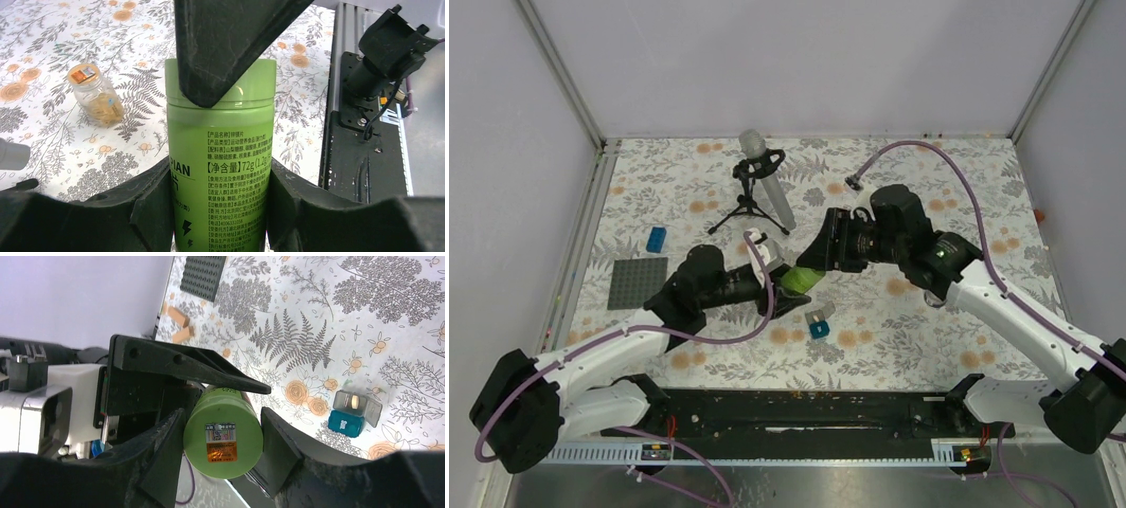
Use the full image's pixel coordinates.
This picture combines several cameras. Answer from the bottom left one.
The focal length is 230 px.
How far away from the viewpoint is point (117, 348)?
0.508ft

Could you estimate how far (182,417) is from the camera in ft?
0.424

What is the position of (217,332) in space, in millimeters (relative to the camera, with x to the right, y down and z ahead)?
(-16, -114, 493)

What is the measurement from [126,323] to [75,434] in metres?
0.601

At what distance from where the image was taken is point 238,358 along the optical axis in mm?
455

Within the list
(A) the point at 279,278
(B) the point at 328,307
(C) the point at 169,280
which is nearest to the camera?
(B) the point at 328,307

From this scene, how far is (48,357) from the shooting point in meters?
0.191

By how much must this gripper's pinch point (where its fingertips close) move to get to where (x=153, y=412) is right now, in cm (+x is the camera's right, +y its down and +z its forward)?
(-6.4, 0.7, 5.7)

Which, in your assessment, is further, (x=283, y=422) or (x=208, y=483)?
(x=208, y=483)

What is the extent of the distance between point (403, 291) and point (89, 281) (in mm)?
655

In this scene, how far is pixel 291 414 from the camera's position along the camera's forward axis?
38.0 cm

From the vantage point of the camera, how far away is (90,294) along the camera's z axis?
1.937ft

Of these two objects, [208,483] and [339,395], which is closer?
[339,395]

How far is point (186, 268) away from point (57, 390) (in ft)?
1.642

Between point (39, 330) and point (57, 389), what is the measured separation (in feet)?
1.879

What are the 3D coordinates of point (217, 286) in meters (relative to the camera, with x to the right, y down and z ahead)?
(-0.014, -0.210, 0.485)

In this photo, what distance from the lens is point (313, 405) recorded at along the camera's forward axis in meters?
0.353

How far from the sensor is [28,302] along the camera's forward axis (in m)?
0.522

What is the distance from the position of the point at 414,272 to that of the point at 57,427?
0.379 metres

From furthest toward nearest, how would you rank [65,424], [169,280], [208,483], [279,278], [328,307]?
[169,280], [208,483], [279,278], [328,307], [65,424]

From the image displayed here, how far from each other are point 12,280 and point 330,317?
64.5cm

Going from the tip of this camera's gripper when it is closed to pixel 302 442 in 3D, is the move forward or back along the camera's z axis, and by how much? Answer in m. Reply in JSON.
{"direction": "back", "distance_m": 0.063}

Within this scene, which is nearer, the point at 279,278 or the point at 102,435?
the point at 102,435

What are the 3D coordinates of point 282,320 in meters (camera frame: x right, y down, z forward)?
(0.098, -0.108, 0.382)

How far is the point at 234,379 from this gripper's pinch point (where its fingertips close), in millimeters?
42

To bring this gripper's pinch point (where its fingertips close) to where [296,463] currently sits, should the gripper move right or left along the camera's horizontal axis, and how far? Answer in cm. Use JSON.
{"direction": "right", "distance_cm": 2.4}

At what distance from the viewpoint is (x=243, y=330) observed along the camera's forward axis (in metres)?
0.443
